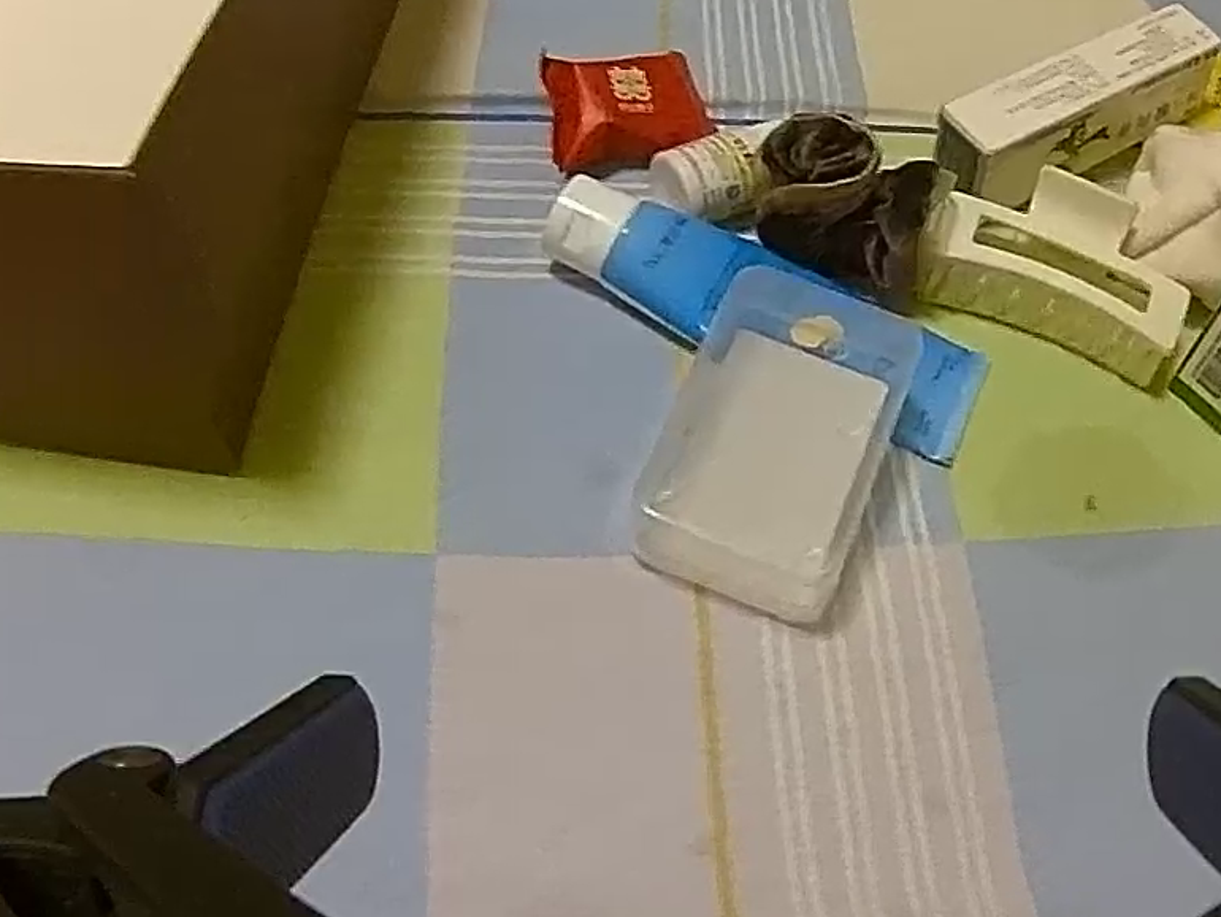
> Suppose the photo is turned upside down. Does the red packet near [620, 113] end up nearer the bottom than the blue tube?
yes
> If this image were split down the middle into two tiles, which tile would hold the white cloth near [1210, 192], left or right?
right
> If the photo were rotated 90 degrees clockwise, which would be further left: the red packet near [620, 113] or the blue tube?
the blue tube
